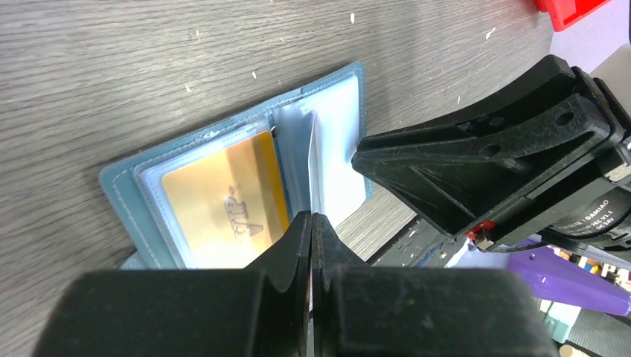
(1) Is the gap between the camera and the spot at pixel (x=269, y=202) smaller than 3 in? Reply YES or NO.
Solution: NO
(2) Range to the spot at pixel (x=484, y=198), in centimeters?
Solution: 18.4 cm
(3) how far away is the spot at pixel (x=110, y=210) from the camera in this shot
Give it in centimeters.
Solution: 12.8 cm
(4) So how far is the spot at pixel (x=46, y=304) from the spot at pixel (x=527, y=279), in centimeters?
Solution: 81.5 cm
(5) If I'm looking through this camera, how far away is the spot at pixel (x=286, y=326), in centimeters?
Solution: 5.2 cm
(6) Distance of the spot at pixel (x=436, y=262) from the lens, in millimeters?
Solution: 385 mm
